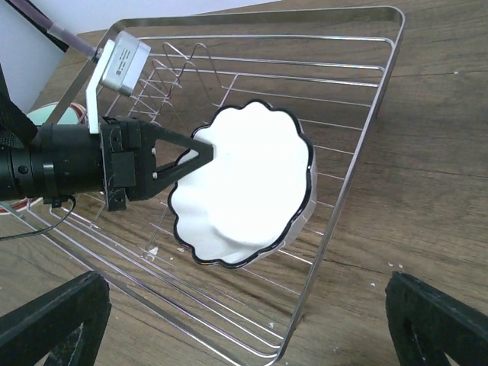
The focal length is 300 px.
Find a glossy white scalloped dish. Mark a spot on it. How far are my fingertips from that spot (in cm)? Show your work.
Where the fingertips would meet: pixel (247, 290), depth ≈ 9.5 cm
Glossy white scalloped dish: pixel (244, 191), depth ≈ 27.4 cm
Forward = object depth − fingertip depth = 27.4 − 9.5 = 17.9 cm
Right of the fingertips ≈ 0.0 cm
Down from the fingertips ≈ -2.7 cm
Straight-line distance = √(forward² + right² + down²) = √(17.9² + 0.0² + (-2.7)²) = 18.1 cm
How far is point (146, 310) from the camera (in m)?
0.35
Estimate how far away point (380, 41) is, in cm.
38.1
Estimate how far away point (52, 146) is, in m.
0.21
